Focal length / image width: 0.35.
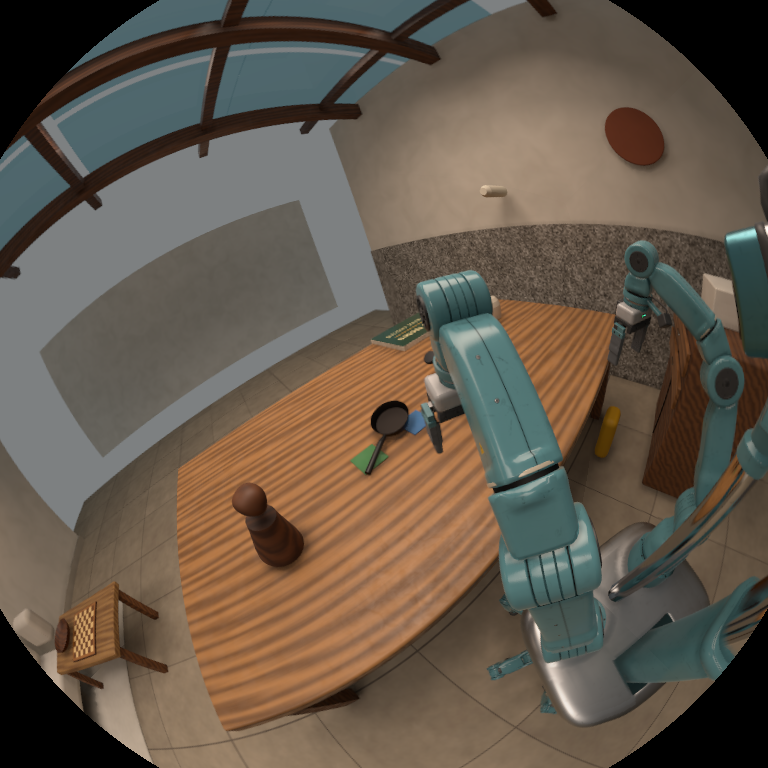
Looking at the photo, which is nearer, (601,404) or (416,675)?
(416,675)

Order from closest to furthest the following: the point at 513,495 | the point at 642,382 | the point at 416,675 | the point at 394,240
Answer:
the point at 513,495, the point at 416,675, the point at 642,382, the point at 394,240

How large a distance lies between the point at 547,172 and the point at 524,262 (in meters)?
0.850

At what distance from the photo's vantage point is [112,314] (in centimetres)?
362.4

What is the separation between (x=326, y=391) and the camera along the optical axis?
54.61 inches

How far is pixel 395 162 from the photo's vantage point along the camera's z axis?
228.4 cm

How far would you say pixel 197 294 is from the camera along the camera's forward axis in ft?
15.923

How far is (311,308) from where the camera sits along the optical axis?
21.952 ft

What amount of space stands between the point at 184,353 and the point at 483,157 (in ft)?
21.539

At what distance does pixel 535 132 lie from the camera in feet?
3.762

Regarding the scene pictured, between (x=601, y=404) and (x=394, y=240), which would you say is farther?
(x=394, y=240)

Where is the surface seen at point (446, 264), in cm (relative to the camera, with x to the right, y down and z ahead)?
(68.4, -130.7, 268.2)

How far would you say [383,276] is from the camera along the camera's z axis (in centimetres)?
364.3

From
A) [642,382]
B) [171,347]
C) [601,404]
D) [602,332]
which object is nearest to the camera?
[602,332]

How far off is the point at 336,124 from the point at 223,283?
14.166ft

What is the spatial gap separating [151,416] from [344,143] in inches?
268.91

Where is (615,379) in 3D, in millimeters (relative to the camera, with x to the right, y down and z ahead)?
(2012, -39, 1720)

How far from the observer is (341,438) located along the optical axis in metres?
1.020

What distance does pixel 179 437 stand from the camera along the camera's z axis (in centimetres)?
332.8

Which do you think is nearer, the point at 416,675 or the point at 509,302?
the point at 416,675

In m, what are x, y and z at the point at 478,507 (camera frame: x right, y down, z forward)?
(0.242, 0.316, 0.608)

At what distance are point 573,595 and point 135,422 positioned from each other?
298.34 inches

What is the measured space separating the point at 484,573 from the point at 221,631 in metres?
0.720
